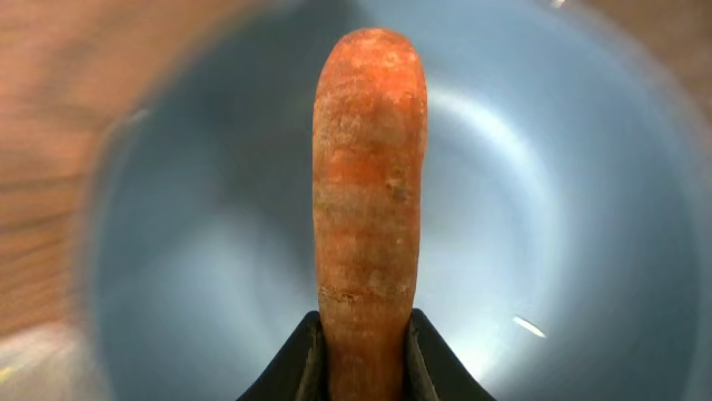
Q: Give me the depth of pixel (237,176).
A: I'd say 14.8cm.
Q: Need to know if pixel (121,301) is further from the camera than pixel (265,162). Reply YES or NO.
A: NO.
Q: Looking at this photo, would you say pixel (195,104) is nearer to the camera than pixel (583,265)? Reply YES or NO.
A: YES.
